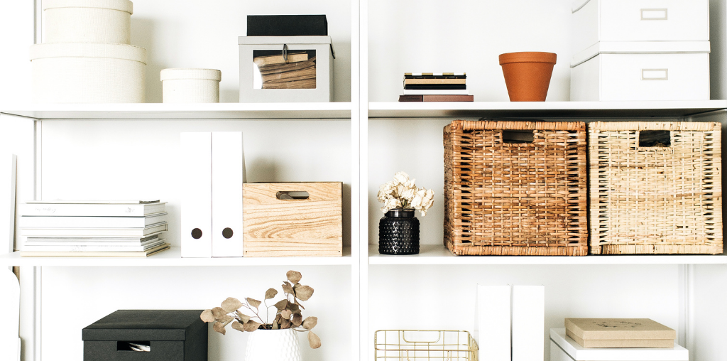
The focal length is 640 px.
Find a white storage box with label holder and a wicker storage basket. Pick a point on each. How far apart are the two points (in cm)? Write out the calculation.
White storage box with label holder: pixel (642, 72), depth ≈ 157.5 cm
Wicker storage basket: pixel (515, 188), depth ≈ 156.8 cm
Difference in the image plane ≈ 42.5 cm
Depth difference = 157.5 - 156.8 = 0.7 cm
Total distance = √(difference in the image plane² + depth difference²) = √(42.5² + 0.7²) = 42.5 cm
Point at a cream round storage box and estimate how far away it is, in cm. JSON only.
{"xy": [89, 72], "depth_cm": 157.7}
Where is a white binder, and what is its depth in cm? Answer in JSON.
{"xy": [228, 192], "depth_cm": 155.4}
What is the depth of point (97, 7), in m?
1.61
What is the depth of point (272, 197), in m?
1.56
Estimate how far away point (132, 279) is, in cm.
184.6
